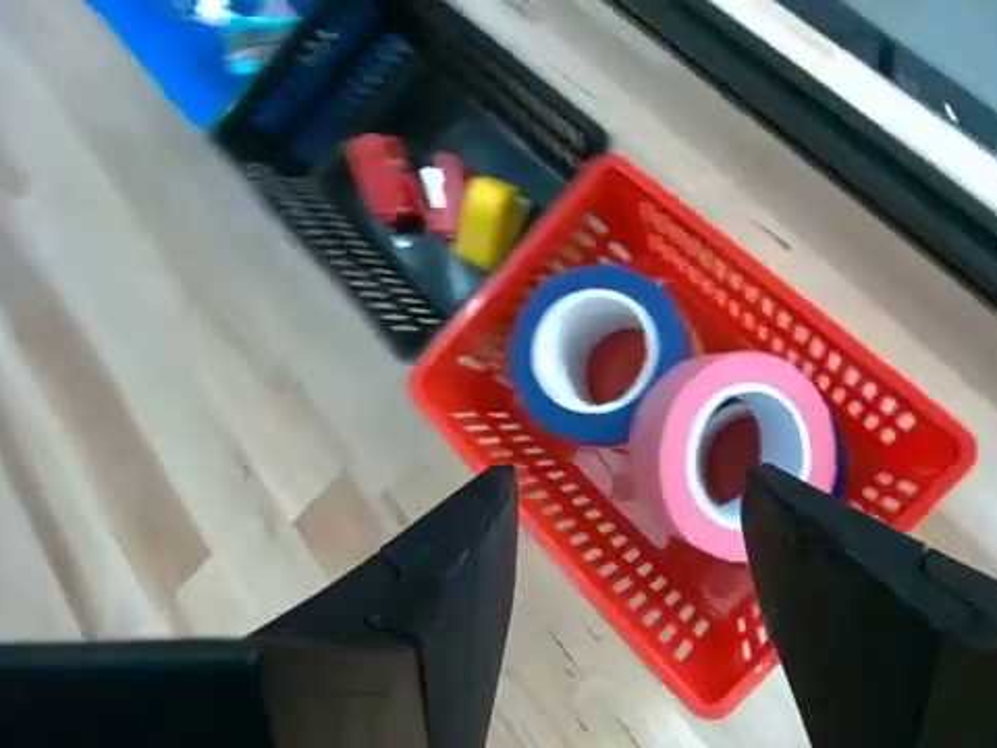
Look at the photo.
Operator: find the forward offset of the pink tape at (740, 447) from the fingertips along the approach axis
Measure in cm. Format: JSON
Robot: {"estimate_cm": 11}
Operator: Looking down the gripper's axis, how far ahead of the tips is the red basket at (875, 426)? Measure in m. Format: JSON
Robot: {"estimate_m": 0.11}
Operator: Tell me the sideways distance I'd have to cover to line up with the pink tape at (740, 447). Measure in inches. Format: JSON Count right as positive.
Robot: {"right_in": 2}
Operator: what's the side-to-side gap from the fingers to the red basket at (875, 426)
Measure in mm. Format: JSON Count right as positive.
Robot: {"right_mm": 93}
